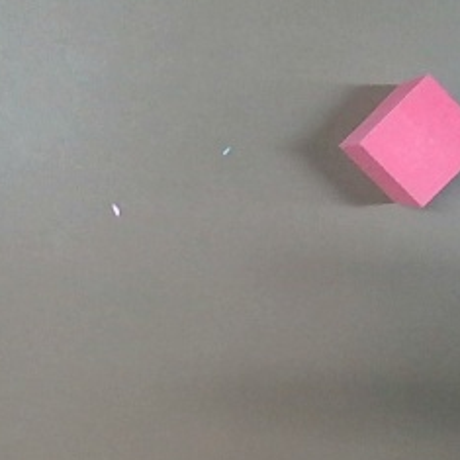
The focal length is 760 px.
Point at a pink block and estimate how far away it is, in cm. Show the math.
Position in the image: (417, 139)
Opposite edges: (379, 106), (451, 178)
Size in pixels = √((451 - 379)² + (178 - 106)²) = 102 px
Real size ≈ 6.7 cm
Distance = focal length × real size / size in pixels = 760 × 6.7 / 102 = 49.9 cm
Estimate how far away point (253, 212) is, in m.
0.554
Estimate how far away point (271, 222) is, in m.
0.556
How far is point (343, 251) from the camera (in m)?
0.560
